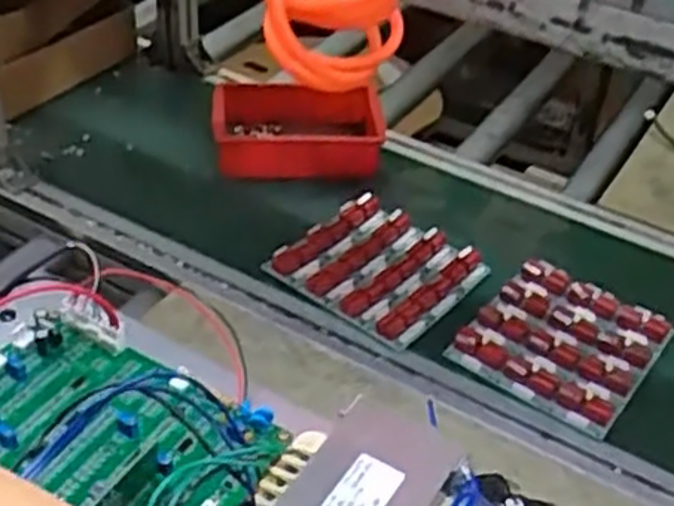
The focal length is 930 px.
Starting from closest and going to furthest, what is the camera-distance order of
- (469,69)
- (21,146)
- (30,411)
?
(30,411) → (21,146) → (469,69)

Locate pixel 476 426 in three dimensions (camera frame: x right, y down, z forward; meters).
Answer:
(0.125, 0.155, 0.829)

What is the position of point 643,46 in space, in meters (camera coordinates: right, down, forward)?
(0.204, -0.137, 0.614)

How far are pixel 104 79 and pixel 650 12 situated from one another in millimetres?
886

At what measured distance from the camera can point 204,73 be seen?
1342 mm

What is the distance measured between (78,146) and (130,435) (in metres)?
0.739

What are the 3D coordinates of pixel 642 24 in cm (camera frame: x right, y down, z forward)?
(19.9, -14.9, 60.2)

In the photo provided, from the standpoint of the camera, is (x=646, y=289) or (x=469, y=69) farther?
(x=469, y=69)

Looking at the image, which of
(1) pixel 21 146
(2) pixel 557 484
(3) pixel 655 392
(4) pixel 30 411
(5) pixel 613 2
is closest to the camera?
(4) pixel 30 411

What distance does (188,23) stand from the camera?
1286 mm

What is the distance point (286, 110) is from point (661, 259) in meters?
0.497

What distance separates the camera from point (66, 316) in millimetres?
498

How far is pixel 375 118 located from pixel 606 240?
339 millimetres

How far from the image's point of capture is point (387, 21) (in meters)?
0.604

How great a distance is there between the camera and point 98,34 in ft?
4.150

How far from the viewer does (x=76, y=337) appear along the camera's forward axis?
0.503 meters

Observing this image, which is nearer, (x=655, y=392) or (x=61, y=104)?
(x=655, y=392)

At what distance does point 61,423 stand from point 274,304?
18.93 inches

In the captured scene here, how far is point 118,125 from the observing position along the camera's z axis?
1182 mm

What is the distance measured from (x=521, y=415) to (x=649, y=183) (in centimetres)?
45.6

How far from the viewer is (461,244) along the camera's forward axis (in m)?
1.003

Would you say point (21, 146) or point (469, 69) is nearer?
point (21, 146)

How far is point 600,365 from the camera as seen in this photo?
87.8 centimetres
